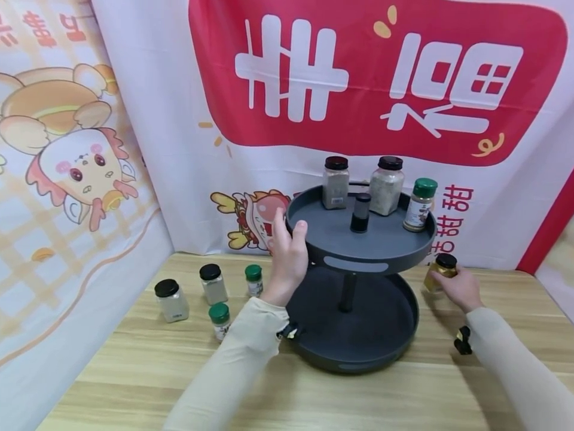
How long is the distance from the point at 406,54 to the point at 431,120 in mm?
148

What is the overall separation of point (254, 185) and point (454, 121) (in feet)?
1.55

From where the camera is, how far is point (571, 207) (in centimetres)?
59.3

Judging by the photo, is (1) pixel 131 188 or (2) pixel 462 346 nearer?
(2) pixel 462 346

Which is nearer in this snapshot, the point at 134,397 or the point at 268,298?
the point at 268,298

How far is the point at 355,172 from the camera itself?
0.65 m

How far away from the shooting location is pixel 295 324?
448 mm

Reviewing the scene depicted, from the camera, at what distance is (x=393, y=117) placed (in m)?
0.57

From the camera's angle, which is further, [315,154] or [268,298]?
[315,154]

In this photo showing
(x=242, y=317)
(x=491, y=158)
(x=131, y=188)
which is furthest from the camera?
(x=131, y=188)

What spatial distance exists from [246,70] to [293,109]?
0.390ft

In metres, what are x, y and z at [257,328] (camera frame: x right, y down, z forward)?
(-0.036, 0.160, 0.374)

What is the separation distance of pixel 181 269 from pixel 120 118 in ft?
1.35

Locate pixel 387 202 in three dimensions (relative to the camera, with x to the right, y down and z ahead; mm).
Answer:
(187, -28, 516)

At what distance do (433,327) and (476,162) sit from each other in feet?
1.36

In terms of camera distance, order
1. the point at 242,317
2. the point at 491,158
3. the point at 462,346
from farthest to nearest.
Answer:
the point at 491,158 → the point at 462,346 → the point at 242,317

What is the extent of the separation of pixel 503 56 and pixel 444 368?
654mm

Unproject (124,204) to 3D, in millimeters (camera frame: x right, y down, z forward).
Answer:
(-346, -26, 669)

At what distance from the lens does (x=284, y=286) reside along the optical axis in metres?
0.40

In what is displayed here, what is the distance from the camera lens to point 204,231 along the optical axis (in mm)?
827

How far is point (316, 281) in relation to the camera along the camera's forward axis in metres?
0.68

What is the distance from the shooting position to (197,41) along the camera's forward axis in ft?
1.75

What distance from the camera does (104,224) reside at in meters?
0.62
